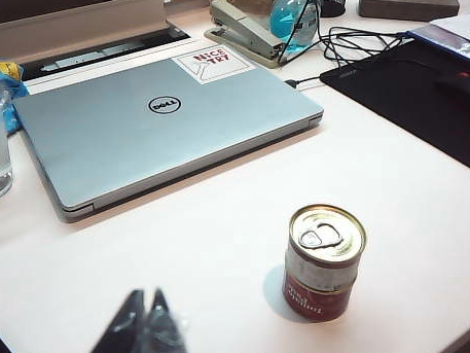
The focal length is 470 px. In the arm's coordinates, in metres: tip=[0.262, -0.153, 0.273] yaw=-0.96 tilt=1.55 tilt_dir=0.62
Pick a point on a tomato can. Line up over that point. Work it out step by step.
Tomato can: at (326, 236)
Going straight down, the gripper lands: below the image
Offset right in the image ≈ 0.094 m
Offset up in the image ≈ 0.188 m
Image right, in the arm's axes = (cos(yaw), sin(yaw)) = (cos(-0.96), sin(-0.96)) = (0.574, -0.819)
Image up, in the arm's axes = (-sin(yaw), cos(yaw)) = (0.819, 0.574)
Move = offset right * image right + offset up * image up = 0.094 * (0.574, -0.819) + 0.188 * (0.819, 0.574) = (0.208, 0.031) m
New position = tip + move = (0.262, -0.153) + (0.208, 0.031) = (0.470, -0.122) m
Distance to move = sqrt(0.208^2 + 0.031^2) = 0.210 m
Lined up before moving (within 0.02 m)? 0.210 >= 0.02, so no
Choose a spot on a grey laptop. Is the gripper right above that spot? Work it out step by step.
Grey laptop: at (114, 136)
Going straight down, the gripper lands: below the image
Offset right in the image ≈ -0.095 m
Offset up in the image ≈ 0.378 m
Image right, in the arm's axes = (cos(yaw), sin(yaw)) = (cos(-0.96), sin(-0.96)) = (0.574, -0.819)
Image up, in the arm's axes = (-sin(yaw), cos(yaw)) = (0.819, 0.574)
Move = offset right * image right + offset up * image up = -0.095 * (0.574, -0.819) + 0.378 * (0.819, 0.574) = (0.255, 0.295) m
New position = tip + move = (0.262, -0.153) + (0.255, 0.295) = (0.517, 0.142) m
Distance to move = sqrt(0.255^2 + 0.295^2) = 0.390 m
Lined up (within 0.02 m)? 0.390 >= 0.02, so no
